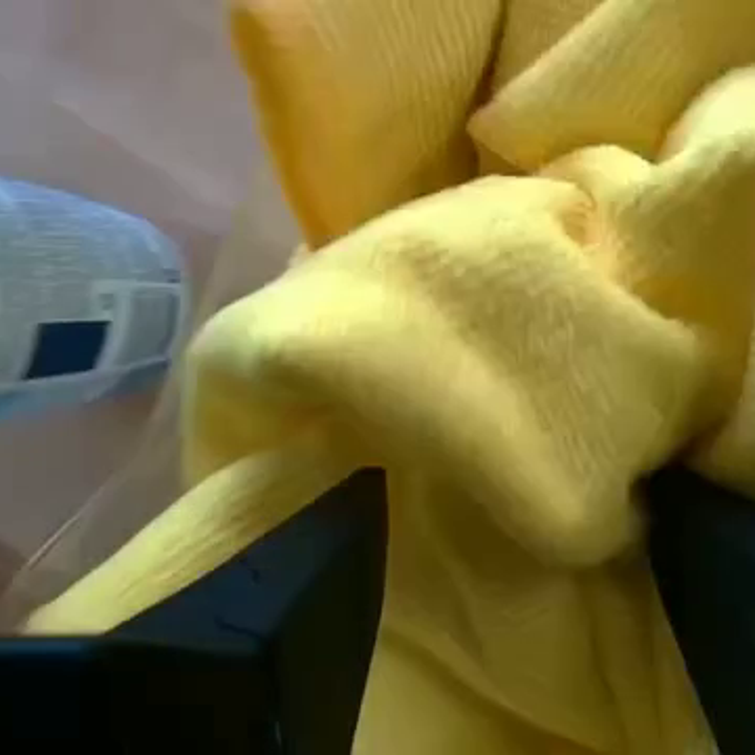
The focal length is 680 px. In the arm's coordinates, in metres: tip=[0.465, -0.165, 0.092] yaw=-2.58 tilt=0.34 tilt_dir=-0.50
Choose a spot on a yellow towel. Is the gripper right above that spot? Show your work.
Yellow towel: at (516, 472)
Spot straight below the gripper: (527, 496)
Offset right in the picture ≈ -0.001 m
Offset up in the picture ≈ 0.008 m
Picture right, in the arm's axes = (cos(yaw), sin(yaw)) = (cos(-2.58), sin(-2.58)) = (-0.846, -0.533)
Picture up, in the arm's axes = (-sin(yaw), cos(yaw)) = (0.533, -0.846)
Move = offset right · picture right + offset up · picture up = -0.001 · (-0.846, -0.533) + 0.008 · (0.533, -0.846) = (0.005, -0.006) m
Goal = tip + move = (0.465, -0.165) + (0.005, -0.006) = (0.470, -0.171) m
Distance to move = √(0.005² + (-0.006)²) = 0.008 m
Lined up (within 0.02 m)? 0.008 < 0.02, so yes
